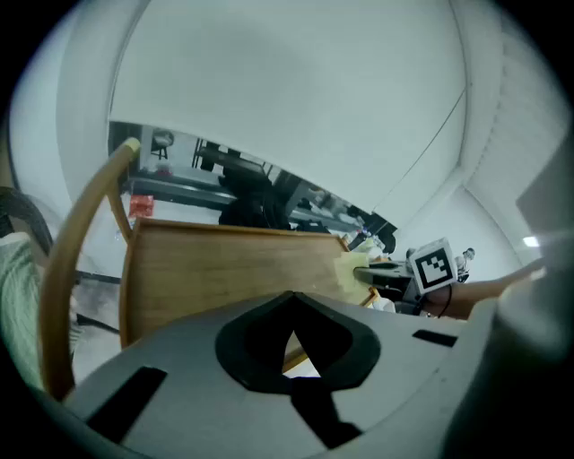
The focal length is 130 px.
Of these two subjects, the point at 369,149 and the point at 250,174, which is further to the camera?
the point at 250,174

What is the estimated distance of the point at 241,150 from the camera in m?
0.437

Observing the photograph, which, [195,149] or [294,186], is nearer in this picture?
[294,186]

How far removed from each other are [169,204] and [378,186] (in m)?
1.325

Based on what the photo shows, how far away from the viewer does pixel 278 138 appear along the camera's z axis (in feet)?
1.490

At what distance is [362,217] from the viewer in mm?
2172

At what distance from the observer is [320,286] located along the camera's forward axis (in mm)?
339

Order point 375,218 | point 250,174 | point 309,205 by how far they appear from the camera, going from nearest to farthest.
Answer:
point 250,174 < point 309,205 < point 375,218

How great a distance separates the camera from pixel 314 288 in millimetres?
324

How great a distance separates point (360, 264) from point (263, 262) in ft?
0.721

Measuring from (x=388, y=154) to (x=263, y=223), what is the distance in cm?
89.4

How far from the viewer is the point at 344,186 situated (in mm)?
773

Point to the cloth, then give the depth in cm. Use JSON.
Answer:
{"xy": [351, 270], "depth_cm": 28.0}

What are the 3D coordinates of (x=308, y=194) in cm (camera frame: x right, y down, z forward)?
(20.5, -38.0, 149.3)

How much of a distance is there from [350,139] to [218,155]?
3.599 ft

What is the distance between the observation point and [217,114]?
1.055 ft

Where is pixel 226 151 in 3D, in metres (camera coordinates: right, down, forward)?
(-0.660, -0.801, 1.227)

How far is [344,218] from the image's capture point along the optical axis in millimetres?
1744
